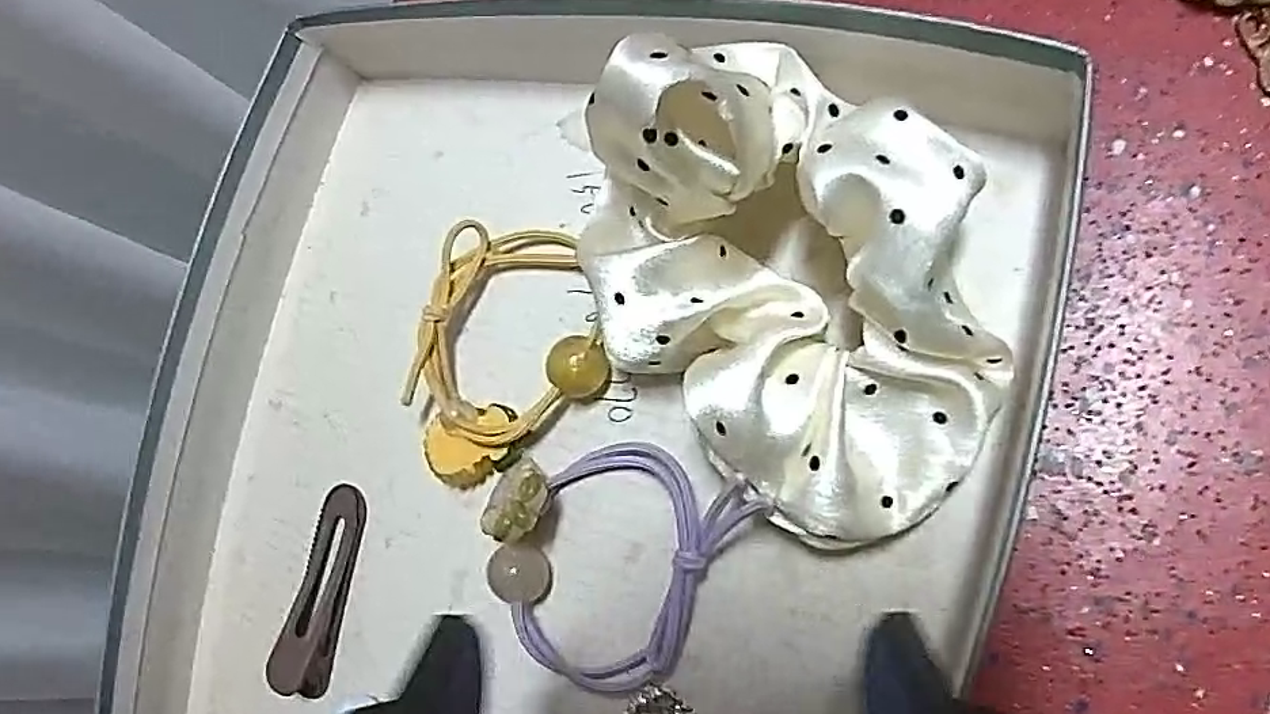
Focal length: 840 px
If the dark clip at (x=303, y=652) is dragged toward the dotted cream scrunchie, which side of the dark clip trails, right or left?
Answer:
left
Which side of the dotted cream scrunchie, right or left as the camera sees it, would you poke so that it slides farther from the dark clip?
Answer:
left
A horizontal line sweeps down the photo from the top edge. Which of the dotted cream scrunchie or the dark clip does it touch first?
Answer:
the dotted cream scrunchie
